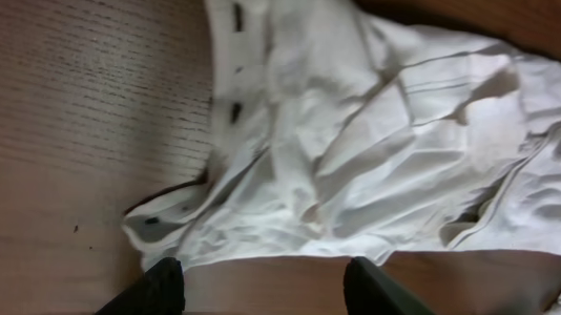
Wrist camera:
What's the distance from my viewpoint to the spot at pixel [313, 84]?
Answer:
Roughly 19.3 cm from the viewpoint.
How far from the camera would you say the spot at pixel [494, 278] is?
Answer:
Somewhere near 45.0 cm.
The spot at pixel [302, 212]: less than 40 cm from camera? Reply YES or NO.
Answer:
YES
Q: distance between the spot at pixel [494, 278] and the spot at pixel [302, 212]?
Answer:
Close to 35.2 cm.
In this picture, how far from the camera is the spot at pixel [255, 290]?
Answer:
Around 33.9 cm.
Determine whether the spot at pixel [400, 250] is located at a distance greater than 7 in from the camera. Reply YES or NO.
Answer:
YES
